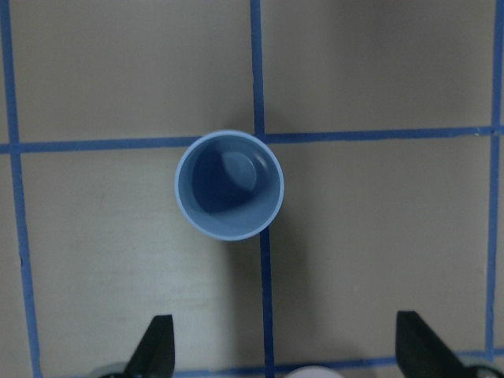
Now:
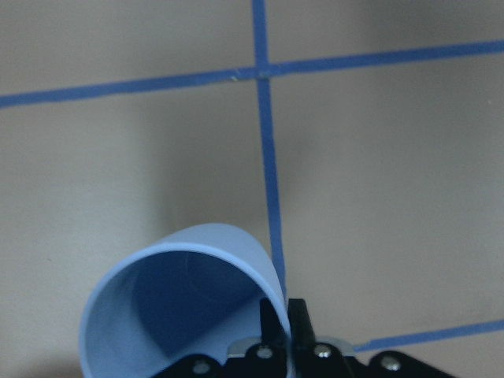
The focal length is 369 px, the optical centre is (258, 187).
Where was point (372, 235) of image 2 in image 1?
out of view
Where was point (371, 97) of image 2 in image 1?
out of view
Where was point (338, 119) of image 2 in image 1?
out of view
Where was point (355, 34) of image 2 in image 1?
out of view
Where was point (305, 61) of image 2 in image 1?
out of view
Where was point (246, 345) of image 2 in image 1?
out of view
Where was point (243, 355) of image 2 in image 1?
out of view
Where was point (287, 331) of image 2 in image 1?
out of view
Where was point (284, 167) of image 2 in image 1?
out of view
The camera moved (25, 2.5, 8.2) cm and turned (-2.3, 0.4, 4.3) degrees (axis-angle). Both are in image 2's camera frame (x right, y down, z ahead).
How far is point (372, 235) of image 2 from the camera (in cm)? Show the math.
Same point in image 1: out of view, so can't triangulate
Depth by eye ≈ 29.8 cm
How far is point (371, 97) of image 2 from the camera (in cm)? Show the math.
Same point in image 1: out of view, so can't triangulate
Depth by eye ≈ 27.8 cm
